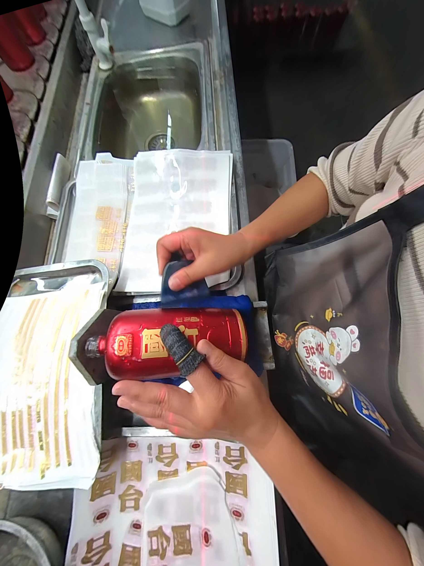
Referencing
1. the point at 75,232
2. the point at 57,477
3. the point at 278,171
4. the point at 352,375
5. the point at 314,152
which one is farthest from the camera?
the point at 314,152

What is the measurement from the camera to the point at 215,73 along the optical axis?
518 mm

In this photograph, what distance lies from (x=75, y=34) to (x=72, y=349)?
3.181 ft

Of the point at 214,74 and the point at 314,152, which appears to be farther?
the point at 314,152

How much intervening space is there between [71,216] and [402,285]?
0.563m

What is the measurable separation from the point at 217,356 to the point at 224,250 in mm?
128

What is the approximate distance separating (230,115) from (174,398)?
1.966 feet

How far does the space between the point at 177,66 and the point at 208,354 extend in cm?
88.5

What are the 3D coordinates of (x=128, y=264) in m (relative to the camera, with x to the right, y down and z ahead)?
(-0.164, -0.036, 0.357)

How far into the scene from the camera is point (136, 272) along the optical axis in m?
0.349

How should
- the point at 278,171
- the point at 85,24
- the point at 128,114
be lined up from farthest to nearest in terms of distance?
the point at 278,171 > the point at 128,114 > the point at 85,24

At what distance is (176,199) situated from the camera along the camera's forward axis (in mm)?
389

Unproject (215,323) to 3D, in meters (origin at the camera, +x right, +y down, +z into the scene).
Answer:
(0.004, 0.049, 0.222)

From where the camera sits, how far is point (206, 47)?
1.812ft

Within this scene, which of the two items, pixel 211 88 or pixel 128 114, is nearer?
pixel 211 88

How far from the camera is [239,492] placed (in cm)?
25.4

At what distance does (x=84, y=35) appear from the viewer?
1.821ft

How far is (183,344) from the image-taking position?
0.186m

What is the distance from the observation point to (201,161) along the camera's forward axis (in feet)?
1.274

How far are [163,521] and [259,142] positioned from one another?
1.388 metres

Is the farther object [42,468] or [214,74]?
[214,74]

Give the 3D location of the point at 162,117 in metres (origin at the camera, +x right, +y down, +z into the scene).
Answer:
(-0.174, -0.586, 0.643)

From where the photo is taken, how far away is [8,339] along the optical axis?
0.288 meters
